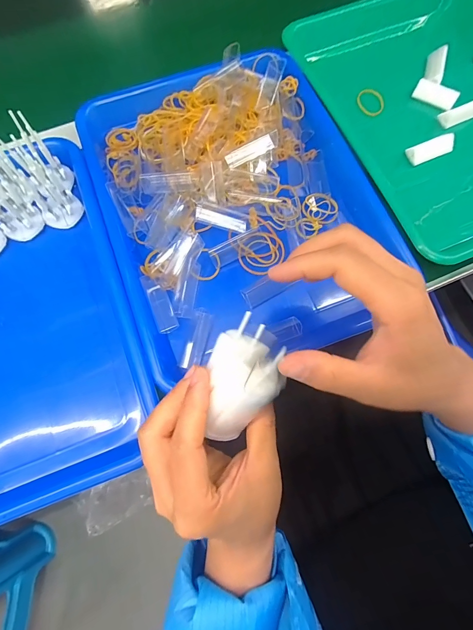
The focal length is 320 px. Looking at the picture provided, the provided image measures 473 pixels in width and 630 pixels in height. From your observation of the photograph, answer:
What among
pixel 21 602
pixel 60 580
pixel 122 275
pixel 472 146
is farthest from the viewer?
pixel 60 580

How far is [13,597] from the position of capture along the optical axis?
756mm

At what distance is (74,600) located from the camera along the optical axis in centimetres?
91.2

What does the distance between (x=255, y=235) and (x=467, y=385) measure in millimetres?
209

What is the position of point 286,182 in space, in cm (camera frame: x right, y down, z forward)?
(5.2, -13.9, 33.1)

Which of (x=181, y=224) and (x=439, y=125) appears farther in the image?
(x=439, y=125)

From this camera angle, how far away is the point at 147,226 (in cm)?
31.0

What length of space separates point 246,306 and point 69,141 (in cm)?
24.9

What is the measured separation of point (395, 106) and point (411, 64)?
71 mm

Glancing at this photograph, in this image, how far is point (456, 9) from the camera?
0.394 meters

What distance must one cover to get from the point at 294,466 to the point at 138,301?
0.222 metres

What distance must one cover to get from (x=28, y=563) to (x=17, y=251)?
3.068 ft

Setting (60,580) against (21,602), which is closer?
(21,602)

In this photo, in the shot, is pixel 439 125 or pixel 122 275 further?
pixel 439 125

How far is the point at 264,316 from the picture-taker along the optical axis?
0.974 ft

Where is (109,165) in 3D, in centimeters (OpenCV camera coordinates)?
(-13.5, -15.9, 33.7)

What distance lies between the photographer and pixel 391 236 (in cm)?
29.2

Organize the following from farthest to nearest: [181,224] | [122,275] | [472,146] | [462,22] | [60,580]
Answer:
[60,580], [462,22], [472,146], [181,224], [122,275]

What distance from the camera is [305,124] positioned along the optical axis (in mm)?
341

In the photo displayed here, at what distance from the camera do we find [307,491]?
0.308 m

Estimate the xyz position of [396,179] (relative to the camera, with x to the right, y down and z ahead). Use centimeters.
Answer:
(17.7, -15.0, 35.0)

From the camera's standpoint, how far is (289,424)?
334 millimetres

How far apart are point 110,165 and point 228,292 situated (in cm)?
18.9
